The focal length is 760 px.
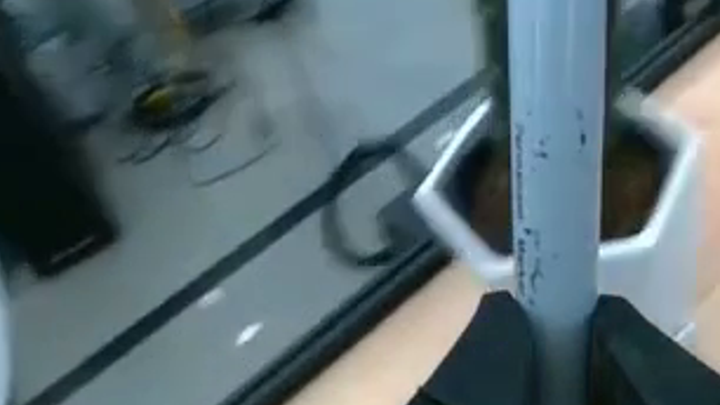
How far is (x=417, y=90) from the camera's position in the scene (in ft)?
7.40

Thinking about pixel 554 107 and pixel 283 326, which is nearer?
pixel 554 107

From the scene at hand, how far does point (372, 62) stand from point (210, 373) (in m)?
1.16

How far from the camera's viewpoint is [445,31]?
2.46m

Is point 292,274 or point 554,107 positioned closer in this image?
point 554,107

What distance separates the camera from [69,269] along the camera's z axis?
2.13 m

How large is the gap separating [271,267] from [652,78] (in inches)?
54.81

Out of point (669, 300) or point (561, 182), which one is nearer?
point (561, 182)

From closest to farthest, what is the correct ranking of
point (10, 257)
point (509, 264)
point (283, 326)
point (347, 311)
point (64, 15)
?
point (509, 264)
point (347, 311)
point (283, 326)
point (10, 257)
point (64, 15)

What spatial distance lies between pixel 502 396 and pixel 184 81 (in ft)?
8.74

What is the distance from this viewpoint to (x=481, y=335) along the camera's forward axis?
0.09 metres

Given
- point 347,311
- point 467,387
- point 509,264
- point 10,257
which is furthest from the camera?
point 10,257

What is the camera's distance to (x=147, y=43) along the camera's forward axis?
2.85 meters

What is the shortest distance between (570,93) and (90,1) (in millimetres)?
2903

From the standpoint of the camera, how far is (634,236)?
359 mm

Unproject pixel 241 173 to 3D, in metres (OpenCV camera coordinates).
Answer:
(-0.323, -0.083, 2.219)

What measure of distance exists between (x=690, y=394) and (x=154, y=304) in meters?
1.95

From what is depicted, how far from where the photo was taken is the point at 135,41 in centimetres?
285.1

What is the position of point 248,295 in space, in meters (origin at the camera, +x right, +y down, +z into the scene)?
(-0.254, 0.219, 1.859)

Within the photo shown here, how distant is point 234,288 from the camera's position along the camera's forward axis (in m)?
1.89

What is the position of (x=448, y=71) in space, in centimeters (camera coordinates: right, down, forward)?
(27.1, -39.4, 228.4)

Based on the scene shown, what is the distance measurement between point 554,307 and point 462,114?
205.1cm

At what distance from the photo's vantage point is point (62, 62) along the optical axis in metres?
2.96
